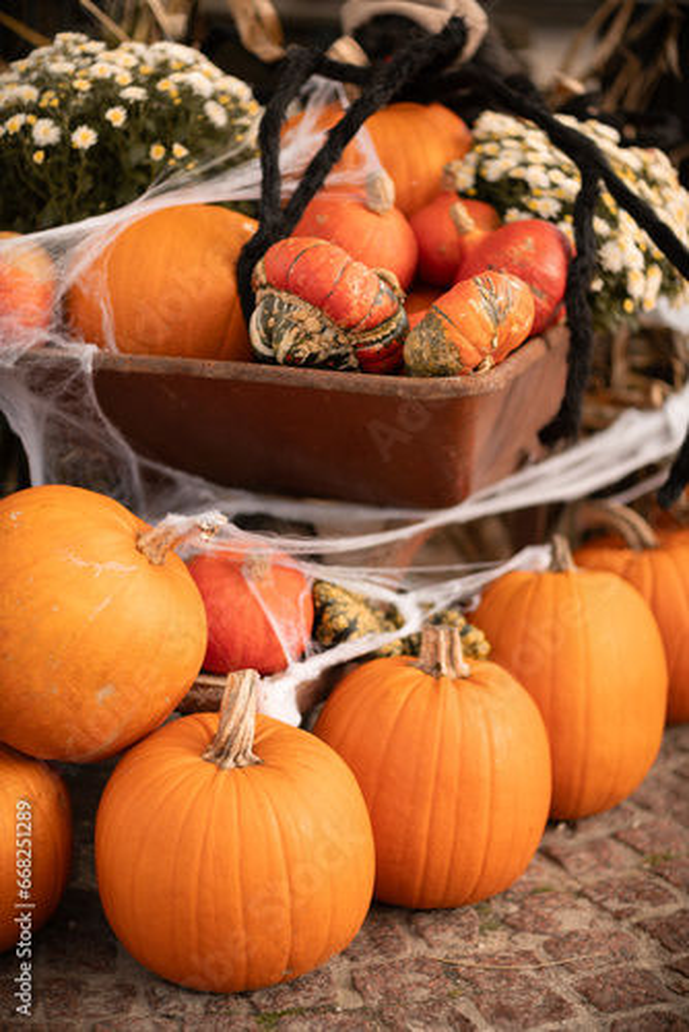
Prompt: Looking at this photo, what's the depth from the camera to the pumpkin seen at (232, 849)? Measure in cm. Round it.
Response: 134

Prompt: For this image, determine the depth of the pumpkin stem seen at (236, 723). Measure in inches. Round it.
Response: 55

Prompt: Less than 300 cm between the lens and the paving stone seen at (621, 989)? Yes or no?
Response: Yes

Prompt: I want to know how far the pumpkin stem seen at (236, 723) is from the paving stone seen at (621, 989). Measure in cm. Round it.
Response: 47

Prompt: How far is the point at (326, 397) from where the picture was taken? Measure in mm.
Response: 1470

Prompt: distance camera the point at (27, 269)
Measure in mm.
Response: 1550

